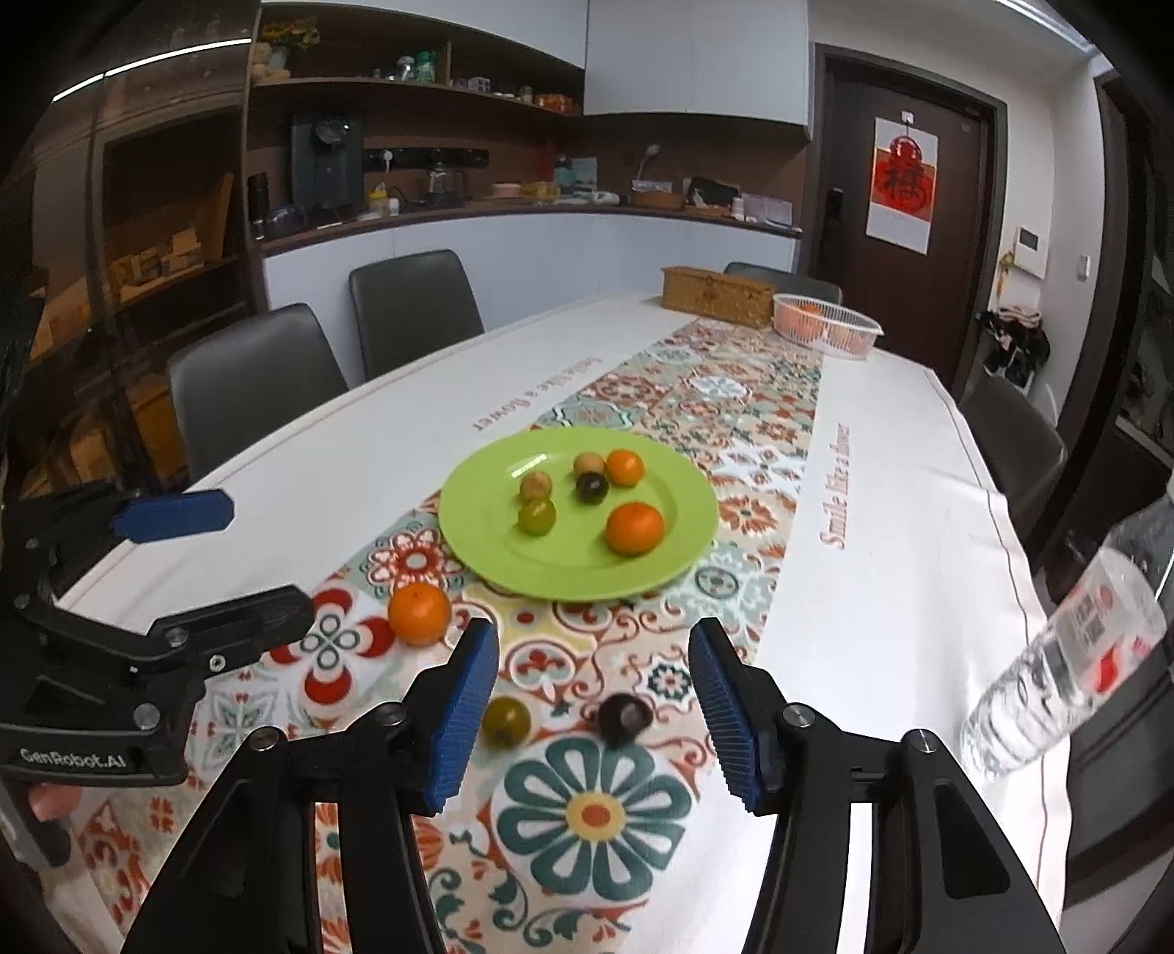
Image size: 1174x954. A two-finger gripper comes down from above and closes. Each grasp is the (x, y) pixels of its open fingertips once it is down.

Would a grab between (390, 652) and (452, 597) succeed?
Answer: Yes

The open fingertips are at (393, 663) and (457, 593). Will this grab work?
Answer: Yes

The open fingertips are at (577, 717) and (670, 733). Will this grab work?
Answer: Yes

